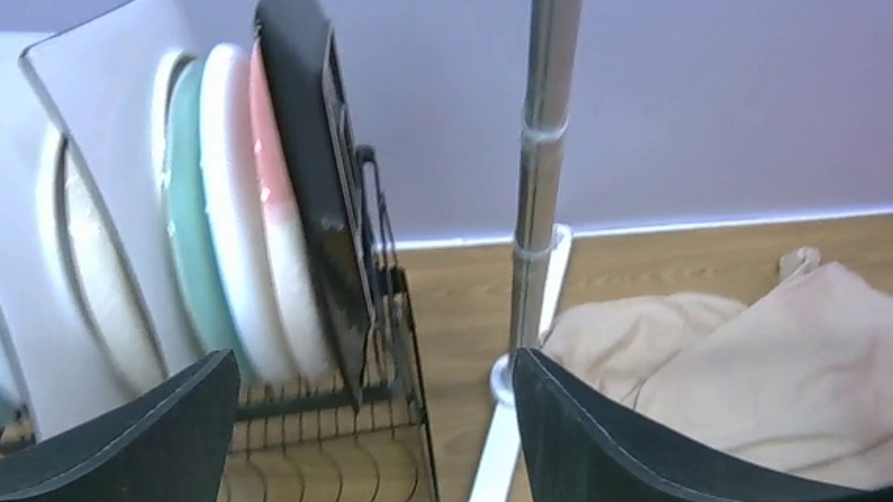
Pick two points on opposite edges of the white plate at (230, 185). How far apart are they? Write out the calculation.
Real size ~ 17.8 cm
Edge pixels: (214, 47), (267, 382)
Size in the image = sqrt((267 - 214)**2 + (382 - 47)**2) = 339 px
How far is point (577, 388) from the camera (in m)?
0.113
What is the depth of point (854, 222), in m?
0.657
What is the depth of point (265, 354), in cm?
31.5
